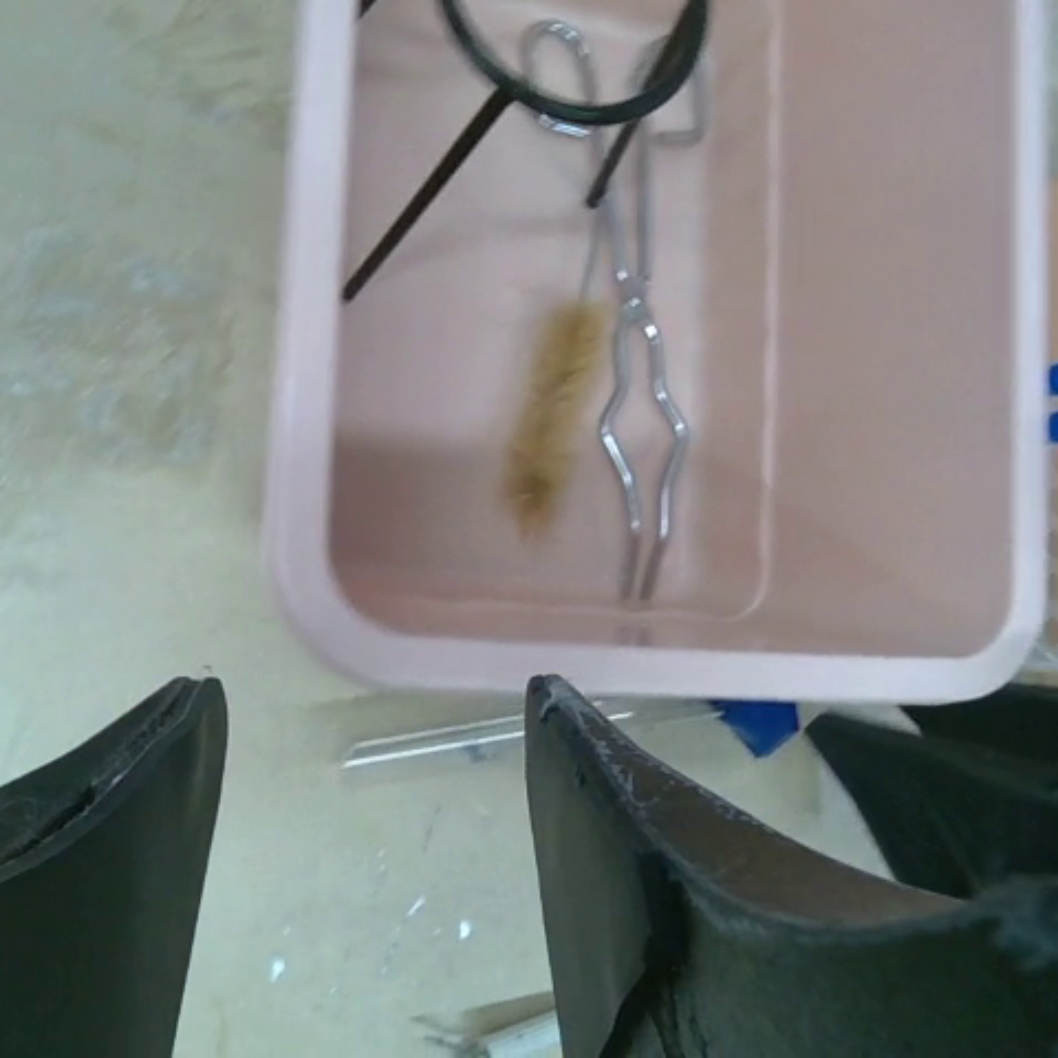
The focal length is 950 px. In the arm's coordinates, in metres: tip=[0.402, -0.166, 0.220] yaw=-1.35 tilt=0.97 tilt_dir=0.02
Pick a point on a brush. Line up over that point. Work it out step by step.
Brush: at (541, 457)
Where the gripper would land: (239, 668)
Gap right in the image ≈ 0.114 m
Gap up in the image ≈ 0.081 m
Image right, in the arm's axes = (cos(yaw), sin(yaw)) = (cos(-1.35), sin(-1.35)) = (0.219, -0.976)
Image up, in the arm's axes = (-sin(yaw), cos(yaw)) = (0.976, 0.219)
Move = gap right × image right + gap up × image up = 0.114 × (0.219, -0.976) + 0.081 × (0.976, 0.219) = (0.104, -0.094) m
New position = tip + move = (0.402, -0.166) + (0.104, -0.094) = (0.506, -0.260) m
Distance to move = √(0.104² + (-0.094)²) = 0.140 m
Lined up already (within 0.02 m)? 0.140 ≥ 0.02, so no
